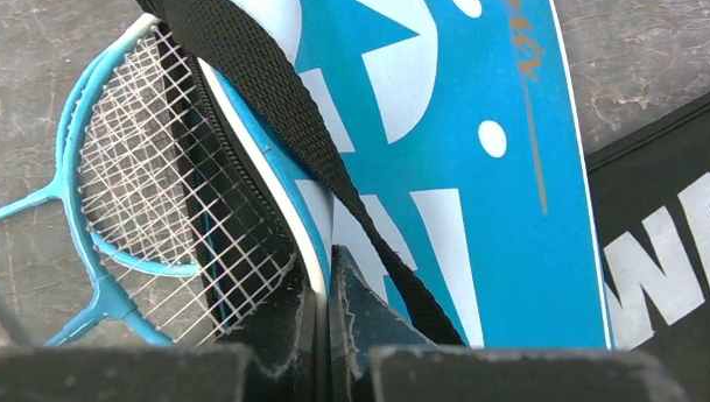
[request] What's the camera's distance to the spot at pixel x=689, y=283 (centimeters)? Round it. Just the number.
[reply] 26
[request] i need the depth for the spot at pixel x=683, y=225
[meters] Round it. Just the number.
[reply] 0.27
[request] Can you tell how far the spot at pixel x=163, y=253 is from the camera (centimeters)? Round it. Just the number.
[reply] 32
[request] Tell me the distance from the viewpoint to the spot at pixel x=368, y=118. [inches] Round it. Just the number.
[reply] 7
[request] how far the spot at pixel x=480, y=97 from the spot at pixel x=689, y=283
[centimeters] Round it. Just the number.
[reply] 15
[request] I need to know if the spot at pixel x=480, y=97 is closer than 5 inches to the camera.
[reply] no
